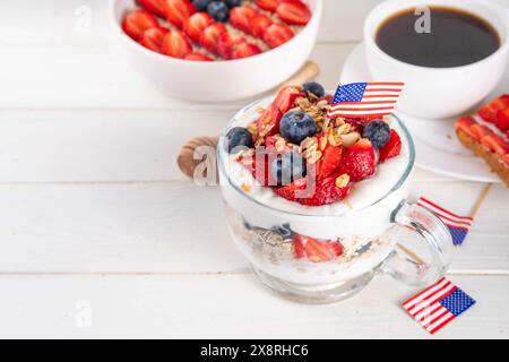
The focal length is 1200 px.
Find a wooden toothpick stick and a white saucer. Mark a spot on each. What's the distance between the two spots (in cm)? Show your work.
Wooden toothpick stick: pixel (472, 215), depth ≈ 68.8 cm
White saucer: pixel (431, 132), depth ≈ 72.7 cm
Offset in the image plane ≈ 5.2 cm
Depth offset = 72.7 - 68.8 = 3.9 cm
Distance = √(offset in the image plane² + depth offset²) = √(5.2² + 3.9²) = 6.5 cm
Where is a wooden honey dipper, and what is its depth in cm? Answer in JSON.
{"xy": [212, 141], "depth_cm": 70.9}
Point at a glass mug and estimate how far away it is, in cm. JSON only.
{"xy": [348, 227], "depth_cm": 58.8}
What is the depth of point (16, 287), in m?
0.661
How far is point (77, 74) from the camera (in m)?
0.810
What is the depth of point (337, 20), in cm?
84.5
